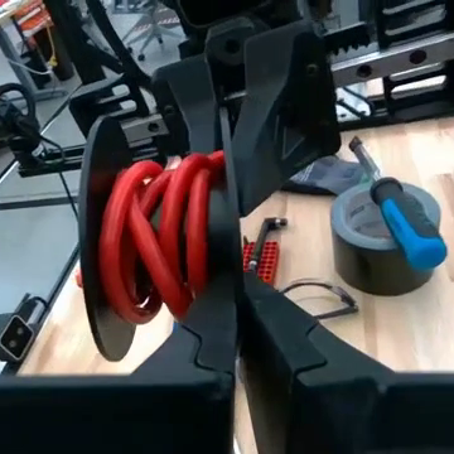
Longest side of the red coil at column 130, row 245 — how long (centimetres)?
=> 5 centimetres
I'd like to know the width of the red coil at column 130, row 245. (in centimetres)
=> 3 centimetres
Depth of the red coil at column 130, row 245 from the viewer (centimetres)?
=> 12 centimetres
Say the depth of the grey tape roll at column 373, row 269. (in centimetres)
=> 41 centimetres
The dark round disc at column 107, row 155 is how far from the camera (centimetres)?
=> 13 centimetres
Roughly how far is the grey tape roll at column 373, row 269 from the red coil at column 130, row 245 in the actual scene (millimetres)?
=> 358 millimetres
